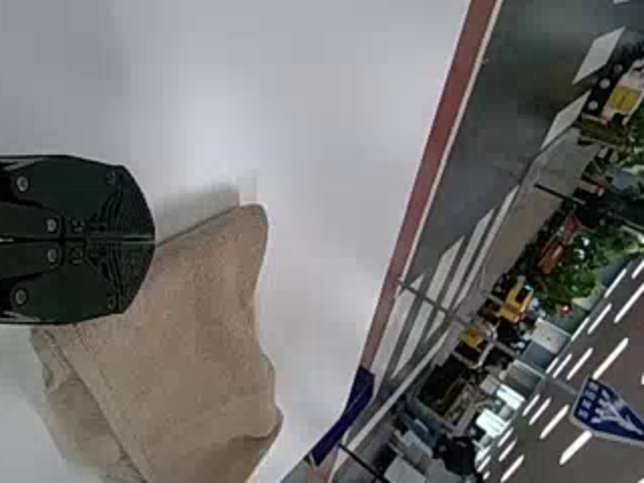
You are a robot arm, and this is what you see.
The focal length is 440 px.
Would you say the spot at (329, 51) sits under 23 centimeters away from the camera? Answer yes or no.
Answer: no
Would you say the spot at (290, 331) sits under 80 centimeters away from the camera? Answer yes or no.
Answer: yes
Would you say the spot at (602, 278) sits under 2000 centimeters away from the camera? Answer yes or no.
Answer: yes
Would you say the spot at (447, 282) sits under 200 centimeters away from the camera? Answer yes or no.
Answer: no
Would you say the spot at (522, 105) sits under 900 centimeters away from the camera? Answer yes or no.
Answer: yes
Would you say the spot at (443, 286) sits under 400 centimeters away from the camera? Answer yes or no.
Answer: no
